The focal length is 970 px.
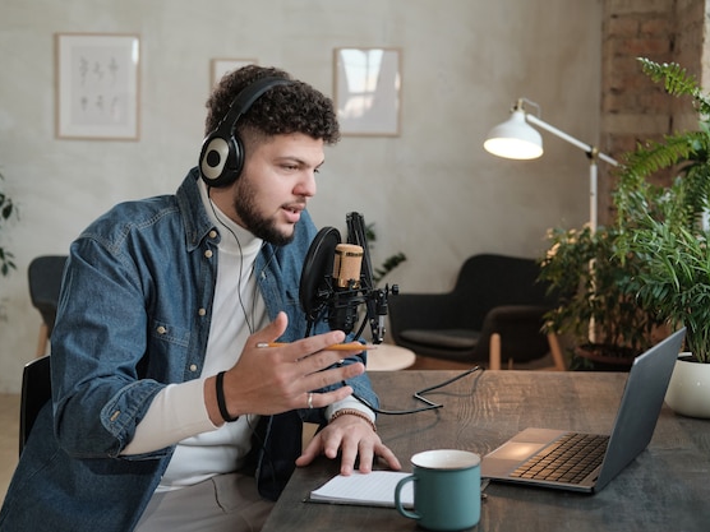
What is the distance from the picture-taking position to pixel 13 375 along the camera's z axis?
555cm

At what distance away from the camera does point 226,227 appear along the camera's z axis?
1.79 meters

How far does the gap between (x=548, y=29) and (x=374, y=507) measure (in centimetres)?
439

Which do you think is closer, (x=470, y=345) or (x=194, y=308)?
(x=194, y=308)

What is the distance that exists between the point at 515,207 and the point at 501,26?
3.25 ft

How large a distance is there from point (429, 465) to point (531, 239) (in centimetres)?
421

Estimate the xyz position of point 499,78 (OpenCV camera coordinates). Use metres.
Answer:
(0.79, -1.03, 5.29)

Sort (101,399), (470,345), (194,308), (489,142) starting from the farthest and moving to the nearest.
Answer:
(470,345) > (489,142) > (194,308) > (101,399)

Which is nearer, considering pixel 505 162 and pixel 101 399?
pixel 101 399

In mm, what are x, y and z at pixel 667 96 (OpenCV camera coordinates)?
(1502, -817, 4650)

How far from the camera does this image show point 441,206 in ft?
17.6

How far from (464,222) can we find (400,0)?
4.13 ft

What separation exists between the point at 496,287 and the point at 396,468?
375cm

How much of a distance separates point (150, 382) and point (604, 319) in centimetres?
258

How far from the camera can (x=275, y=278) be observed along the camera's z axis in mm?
1852

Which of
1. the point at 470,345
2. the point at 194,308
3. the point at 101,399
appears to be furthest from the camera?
the point at 470,345

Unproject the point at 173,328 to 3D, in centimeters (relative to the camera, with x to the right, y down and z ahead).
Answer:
(-31, 11, 167)

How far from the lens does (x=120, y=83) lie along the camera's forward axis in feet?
17.6

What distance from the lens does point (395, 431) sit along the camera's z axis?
5.52 ft

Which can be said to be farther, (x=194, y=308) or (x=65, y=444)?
(x=194, y=308)

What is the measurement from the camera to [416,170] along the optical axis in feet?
17.6

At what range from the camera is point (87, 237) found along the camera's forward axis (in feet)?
5.28

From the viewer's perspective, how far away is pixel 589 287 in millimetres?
3767
